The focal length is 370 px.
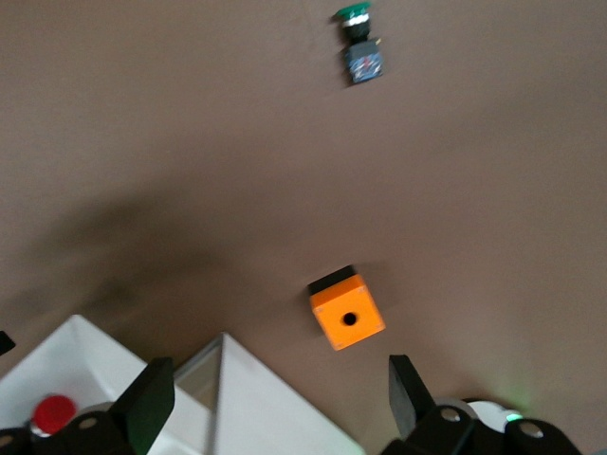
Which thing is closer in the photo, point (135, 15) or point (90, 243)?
point (135, 15)

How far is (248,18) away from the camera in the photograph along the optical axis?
406 millimetres

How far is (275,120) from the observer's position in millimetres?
448

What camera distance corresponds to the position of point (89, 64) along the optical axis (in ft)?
1.322

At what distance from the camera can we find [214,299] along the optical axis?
52.4cm

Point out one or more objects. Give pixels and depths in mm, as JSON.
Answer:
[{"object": "red button", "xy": [55, 413], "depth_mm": 351}]

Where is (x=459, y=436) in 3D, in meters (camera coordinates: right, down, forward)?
(0.040, 0.054, 0.094)

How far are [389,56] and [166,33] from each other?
256 millimetres

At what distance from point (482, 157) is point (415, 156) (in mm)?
95

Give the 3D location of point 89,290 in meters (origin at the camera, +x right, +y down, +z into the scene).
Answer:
(-0.295, 0.084, 0.497)

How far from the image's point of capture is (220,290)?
1.707 ft

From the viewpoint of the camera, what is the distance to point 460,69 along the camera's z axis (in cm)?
45.2

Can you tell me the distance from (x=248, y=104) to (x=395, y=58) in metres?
0.184

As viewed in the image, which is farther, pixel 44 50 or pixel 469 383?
pixel 469 383

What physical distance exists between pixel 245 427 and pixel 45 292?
324 mm

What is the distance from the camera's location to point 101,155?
0.438 meters

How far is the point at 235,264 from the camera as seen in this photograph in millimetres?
510

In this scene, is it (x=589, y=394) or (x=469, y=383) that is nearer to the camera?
(x=469, y=383)
